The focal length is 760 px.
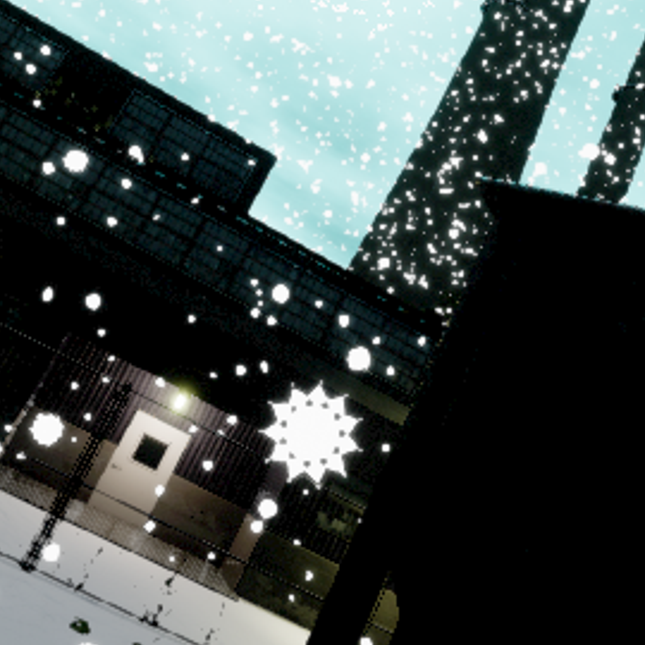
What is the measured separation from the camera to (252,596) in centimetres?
1811

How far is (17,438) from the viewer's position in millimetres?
18720

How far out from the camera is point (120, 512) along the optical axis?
1935cm

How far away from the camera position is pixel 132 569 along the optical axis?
15.6m

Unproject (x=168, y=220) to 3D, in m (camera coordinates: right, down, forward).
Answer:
(-3.70, -2.51, 17.97)

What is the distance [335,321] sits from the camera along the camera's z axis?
62.4 feet

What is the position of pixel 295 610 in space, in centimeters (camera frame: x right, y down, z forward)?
(-66, 638, 1837)

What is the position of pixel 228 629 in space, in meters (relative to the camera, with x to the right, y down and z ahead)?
(-1.78, 5.54, 14.98)

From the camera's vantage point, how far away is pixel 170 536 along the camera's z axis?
19620mm

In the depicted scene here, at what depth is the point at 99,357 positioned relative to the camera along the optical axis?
19262mm

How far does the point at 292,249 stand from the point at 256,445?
17.3ft

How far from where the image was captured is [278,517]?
18320 mm

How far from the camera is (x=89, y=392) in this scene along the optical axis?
19185 millimetres
